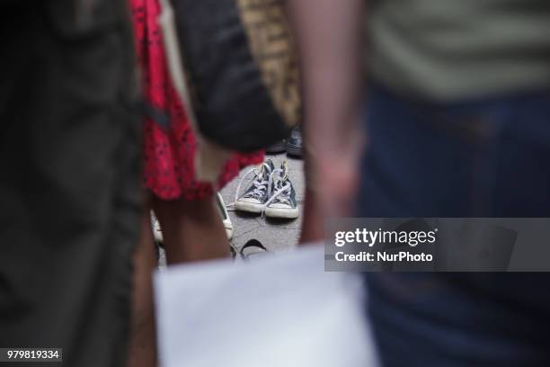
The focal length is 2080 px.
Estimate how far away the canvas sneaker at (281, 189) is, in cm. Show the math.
Edge pixels: (284, 159), (276, 218)
True span across the view ≈ 16.4 cm
Span in the image = √((284 - 276)² + (218 - 159)²) = 60 px
Distance from the camera = focal length · true span / span in the image = 2080 · 16.4 / 60 = 568.5 cm
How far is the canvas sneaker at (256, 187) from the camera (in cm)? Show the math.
Edge pixels: (269, 158), (246, 212)
True span across the view ≈ 16.5 cm
Span in the image = √((269 - 246)² + (212 - 158)²) = 59 px
Distance from the camera = focal length · true span / span in the image = 2080 · 16.5 / 59 = 581.7 cm
